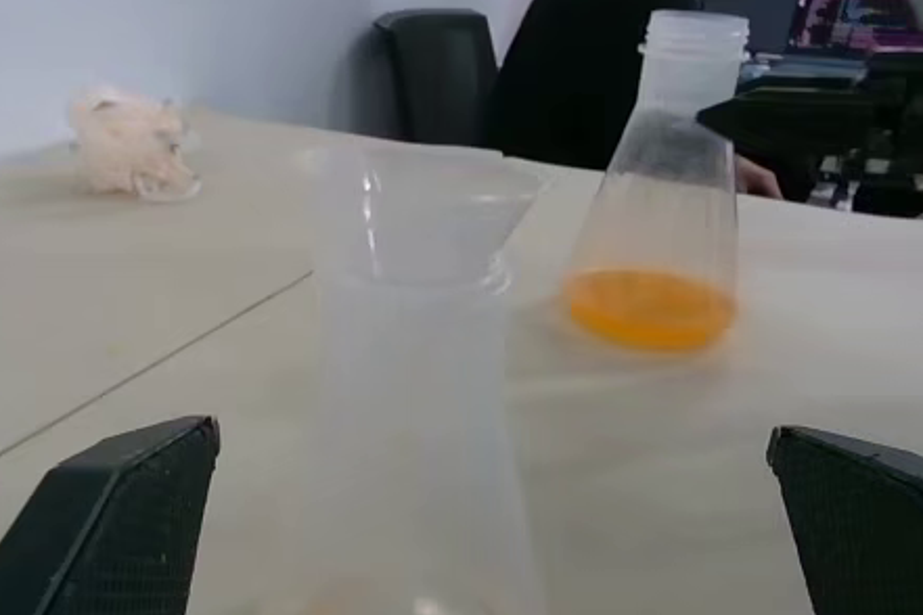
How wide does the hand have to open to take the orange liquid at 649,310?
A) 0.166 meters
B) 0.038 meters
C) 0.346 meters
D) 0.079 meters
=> B
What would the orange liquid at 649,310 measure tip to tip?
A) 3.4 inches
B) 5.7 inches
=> A
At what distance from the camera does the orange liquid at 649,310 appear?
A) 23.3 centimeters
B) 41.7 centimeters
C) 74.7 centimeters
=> B
